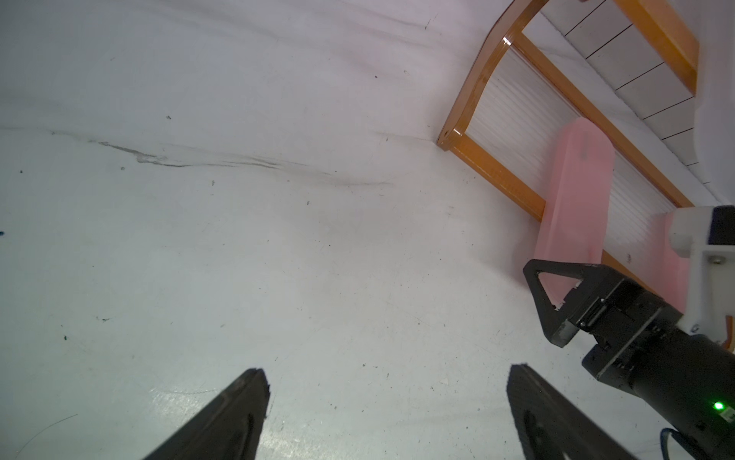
[request] How much space is there between your fingertips and the pink case at pixel (578, 197), in inches? No need to be exact.
[reply] 11
